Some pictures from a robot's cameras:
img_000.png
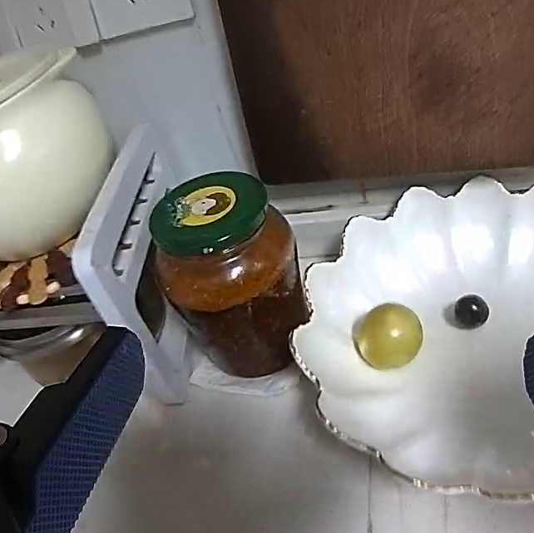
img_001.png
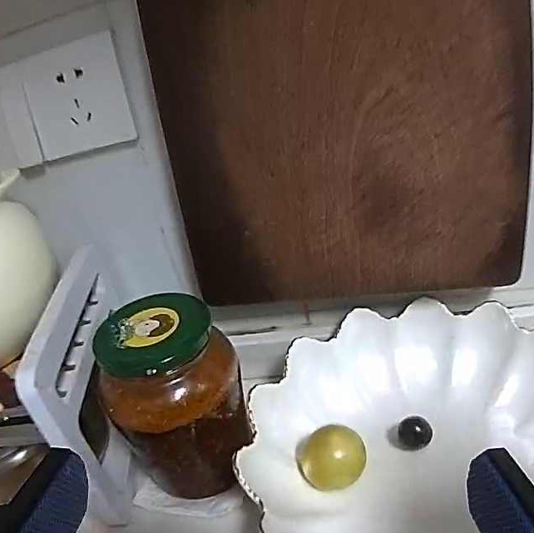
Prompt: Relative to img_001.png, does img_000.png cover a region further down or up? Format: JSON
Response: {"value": "down"}

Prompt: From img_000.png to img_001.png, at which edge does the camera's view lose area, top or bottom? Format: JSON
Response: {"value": "bottom"}

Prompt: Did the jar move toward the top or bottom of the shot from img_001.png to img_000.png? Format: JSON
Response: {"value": "top"}

